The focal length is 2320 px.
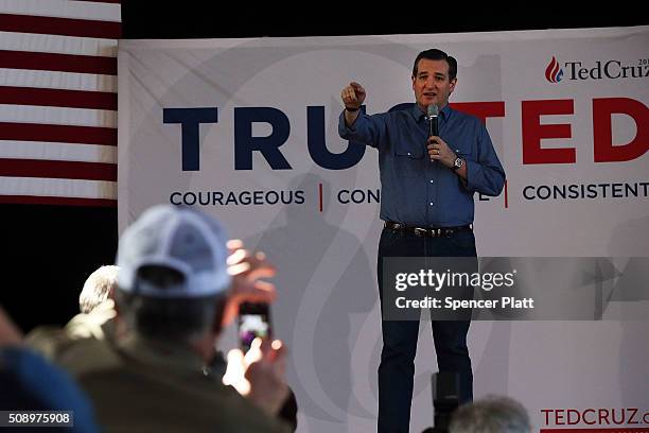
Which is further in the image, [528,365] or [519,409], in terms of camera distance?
[528,365]

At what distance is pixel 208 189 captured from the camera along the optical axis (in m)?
11.9

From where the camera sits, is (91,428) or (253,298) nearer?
(91,428)

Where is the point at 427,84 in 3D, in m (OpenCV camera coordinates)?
(0.53, -0.67, 11.86)

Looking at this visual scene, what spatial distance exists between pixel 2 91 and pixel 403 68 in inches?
85.4

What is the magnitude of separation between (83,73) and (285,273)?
65.6 inches

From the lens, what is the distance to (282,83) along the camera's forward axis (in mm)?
12016

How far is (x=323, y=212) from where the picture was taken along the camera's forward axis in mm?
11766

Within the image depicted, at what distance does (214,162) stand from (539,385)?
204 cm

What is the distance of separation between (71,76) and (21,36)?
36cm

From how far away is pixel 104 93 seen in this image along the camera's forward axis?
12.4m

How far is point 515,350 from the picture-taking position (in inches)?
453

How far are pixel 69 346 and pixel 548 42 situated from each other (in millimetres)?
8923

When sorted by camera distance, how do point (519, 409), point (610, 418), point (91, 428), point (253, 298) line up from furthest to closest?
point (610, 418), point (519, 409), point (253, 298), point (91, 428)

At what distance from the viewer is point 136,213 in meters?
11.9

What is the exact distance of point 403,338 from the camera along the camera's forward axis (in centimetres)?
1150

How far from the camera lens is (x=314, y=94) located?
473 inches

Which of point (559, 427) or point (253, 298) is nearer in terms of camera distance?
point (253, 298)

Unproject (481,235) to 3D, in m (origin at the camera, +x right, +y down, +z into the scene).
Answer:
(0.79, 0.09, 11.66)

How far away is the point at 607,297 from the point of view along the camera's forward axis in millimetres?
11570

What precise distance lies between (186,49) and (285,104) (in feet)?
2.01

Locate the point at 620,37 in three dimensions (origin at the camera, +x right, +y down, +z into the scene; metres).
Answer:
(1.52, -0.92, 11.93)

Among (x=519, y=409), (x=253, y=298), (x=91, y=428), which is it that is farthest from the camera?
(x=519, y=409)
